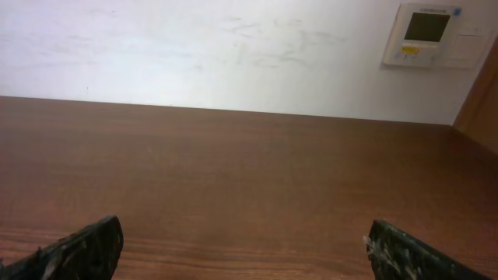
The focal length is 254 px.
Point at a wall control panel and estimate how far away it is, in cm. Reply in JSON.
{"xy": [428, 33], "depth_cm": 54.1}
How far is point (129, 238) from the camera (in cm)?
28.7
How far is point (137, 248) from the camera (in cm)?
27.7
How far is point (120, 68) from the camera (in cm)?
57.6
